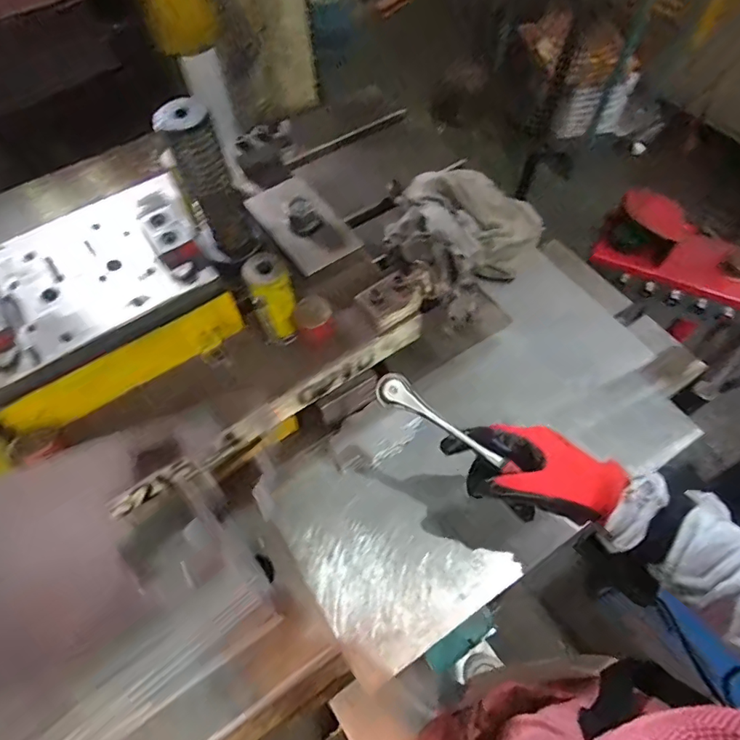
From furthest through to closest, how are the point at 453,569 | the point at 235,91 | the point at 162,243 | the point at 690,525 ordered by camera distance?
the point at 235,91
the point at 453,569
the point at 162,243
the point at 690,525

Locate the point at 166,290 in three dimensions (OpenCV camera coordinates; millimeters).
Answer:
(-200, -78, 477)

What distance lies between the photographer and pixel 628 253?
1.075 meters

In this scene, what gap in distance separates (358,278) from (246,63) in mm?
547

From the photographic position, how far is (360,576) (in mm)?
543

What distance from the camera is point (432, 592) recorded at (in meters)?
0.533

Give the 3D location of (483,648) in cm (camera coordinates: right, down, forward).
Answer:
(28.5, 70.0, 122.8)

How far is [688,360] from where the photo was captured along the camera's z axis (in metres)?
0.666

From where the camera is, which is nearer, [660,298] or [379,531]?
[379,531]

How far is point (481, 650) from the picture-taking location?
4.000 ft

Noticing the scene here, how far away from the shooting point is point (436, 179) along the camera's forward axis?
74.3 centimetres

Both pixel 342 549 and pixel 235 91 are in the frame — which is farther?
pixel 235 91

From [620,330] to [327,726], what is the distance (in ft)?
3.594

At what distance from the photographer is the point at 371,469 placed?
0.594 metres

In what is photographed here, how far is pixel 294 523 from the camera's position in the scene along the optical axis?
56.5 cm

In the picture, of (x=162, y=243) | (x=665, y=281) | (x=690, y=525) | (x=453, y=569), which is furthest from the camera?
(x=665, y=281)

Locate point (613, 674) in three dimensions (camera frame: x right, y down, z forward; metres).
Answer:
(0.228, 0.285, 0.457)

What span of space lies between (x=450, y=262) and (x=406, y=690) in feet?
3.232

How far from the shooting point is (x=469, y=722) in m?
0.485

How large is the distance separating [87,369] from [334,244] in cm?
29.4

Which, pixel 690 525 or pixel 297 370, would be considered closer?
pixel 690 525

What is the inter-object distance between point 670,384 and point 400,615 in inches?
17.94

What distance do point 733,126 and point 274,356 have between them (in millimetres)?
2599
